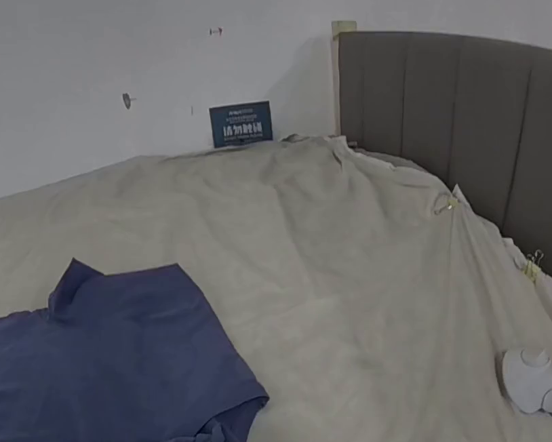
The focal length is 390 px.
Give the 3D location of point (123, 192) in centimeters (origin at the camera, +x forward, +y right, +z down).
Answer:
(78.8, -32.4, -6.9)

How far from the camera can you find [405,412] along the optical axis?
317mm

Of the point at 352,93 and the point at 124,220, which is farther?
the point at 352,93

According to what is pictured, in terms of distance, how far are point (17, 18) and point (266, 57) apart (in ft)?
2.296

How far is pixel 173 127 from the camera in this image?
1070 mm

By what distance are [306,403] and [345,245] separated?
0.267 meters

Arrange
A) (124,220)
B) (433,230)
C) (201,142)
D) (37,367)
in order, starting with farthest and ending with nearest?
(201,142), (124,220), (433,230), (37,367)

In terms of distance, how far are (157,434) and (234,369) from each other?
0.318 ft

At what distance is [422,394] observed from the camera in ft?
1.090

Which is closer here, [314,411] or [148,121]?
[314,411]

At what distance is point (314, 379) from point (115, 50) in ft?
3.160

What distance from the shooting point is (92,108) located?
0.969m

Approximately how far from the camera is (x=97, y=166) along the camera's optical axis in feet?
3.384

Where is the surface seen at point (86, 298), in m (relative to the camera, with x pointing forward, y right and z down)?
(0.416, -0.225, 0.091)

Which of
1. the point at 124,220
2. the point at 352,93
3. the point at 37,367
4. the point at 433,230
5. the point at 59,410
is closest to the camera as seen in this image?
the point at 59,410

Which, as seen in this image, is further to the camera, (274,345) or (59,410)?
(274,345)

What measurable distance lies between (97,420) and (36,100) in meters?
0.948

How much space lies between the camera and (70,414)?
11.35 inches

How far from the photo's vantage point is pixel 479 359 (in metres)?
0.364

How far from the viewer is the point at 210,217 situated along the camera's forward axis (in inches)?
25.30

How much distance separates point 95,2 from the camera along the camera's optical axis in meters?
0.863

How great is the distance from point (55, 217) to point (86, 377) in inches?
18.89

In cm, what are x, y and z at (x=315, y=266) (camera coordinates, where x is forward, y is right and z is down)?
(51.0, 5.3, 5.7)
